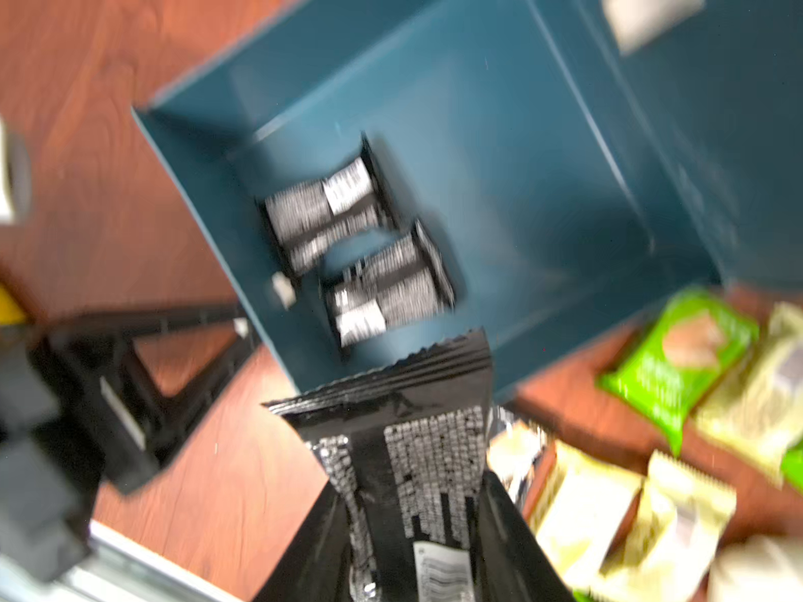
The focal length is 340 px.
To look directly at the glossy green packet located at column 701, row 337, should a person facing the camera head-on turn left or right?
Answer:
Left
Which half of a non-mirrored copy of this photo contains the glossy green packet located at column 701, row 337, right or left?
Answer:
Right
